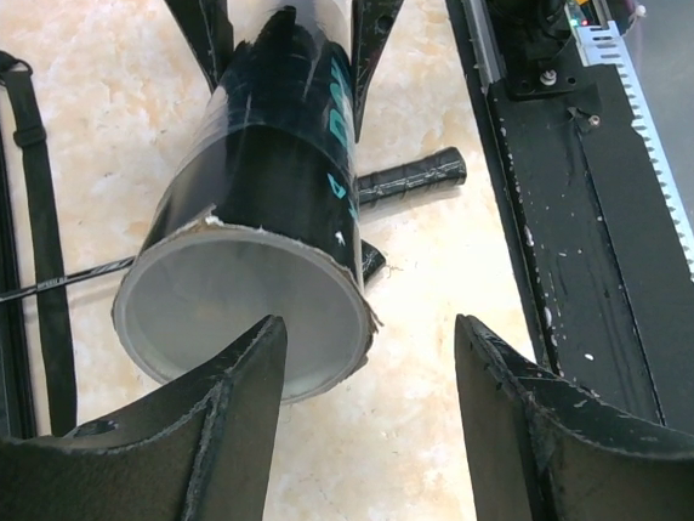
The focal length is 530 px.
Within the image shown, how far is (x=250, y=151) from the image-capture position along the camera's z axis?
15.5 cm

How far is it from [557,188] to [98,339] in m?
0.363

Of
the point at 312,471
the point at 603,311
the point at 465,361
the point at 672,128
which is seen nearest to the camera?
the point at 465,361

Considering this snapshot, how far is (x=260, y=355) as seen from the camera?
11.7 centimetres

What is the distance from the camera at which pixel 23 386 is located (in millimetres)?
363

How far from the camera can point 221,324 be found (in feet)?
0.531

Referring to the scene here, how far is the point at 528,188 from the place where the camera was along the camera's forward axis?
1.350 feet

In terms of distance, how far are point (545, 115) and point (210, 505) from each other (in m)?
0.430

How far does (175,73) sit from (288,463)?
0.335 metres

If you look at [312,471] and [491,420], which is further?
[312,471]

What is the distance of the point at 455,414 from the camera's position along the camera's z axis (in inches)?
13.94

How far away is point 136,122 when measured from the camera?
44.3 cm

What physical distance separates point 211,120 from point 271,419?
0.361 feet

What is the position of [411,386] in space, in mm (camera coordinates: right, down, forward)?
(45, 87, 361)

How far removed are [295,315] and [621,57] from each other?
43.8 centimetres

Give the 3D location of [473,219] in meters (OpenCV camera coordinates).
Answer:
(0.099, -0.032, 0.406)

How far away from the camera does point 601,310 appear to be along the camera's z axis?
0.375 metres

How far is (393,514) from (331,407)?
78mm

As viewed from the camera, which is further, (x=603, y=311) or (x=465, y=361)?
(x=603, y=311)

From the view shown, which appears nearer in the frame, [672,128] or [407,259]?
[407,259]

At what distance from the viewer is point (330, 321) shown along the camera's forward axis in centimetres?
15.2

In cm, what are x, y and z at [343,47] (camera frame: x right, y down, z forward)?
(-0.1, -11.3, 27.9)

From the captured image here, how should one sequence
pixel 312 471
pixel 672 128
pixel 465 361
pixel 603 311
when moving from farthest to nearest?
pixel 672 128 → pixel 603 311 → pixel 312 471 → pixel 465 361
